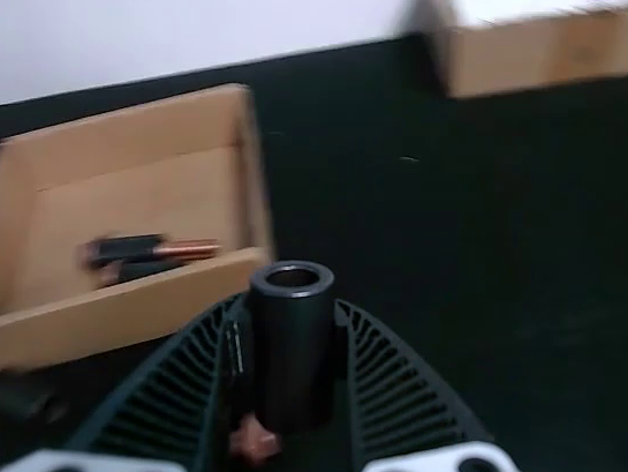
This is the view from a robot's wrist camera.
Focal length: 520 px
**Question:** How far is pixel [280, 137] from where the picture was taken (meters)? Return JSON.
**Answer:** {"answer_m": 0.370}

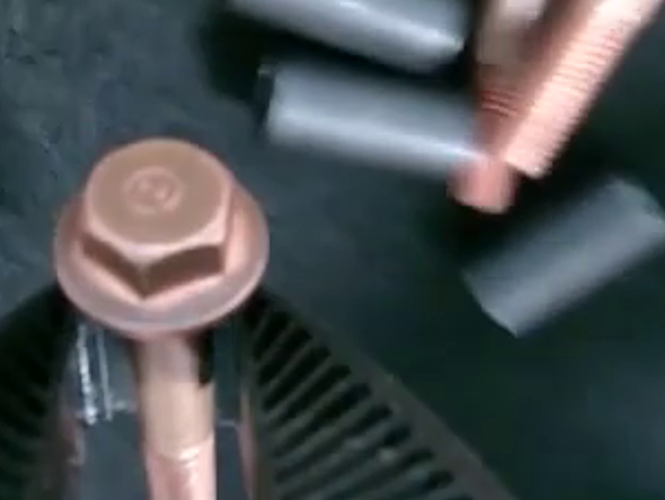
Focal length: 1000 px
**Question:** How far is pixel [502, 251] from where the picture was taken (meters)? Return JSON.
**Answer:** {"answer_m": 0.198}

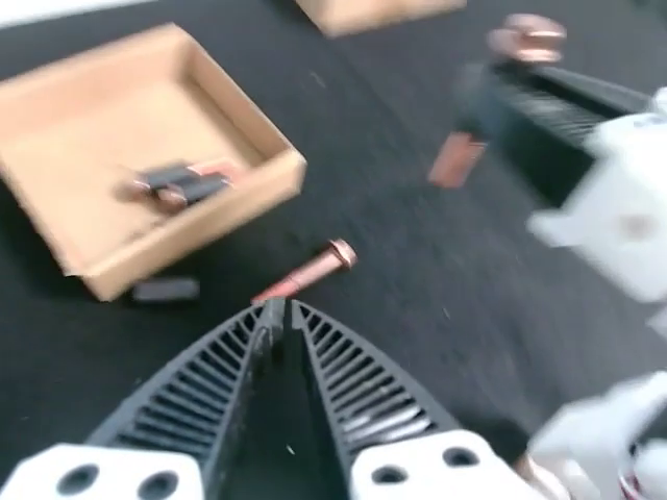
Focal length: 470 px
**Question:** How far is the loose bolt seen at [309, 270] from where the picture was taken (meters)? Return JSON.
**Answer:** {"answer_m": 0.333}

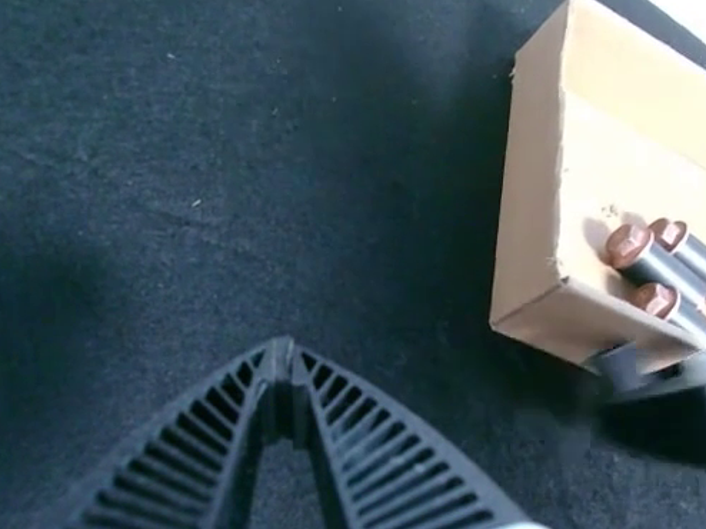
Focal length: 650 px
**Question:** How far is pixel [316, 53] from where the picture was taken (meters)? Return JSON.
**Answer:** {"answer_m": 0.265}

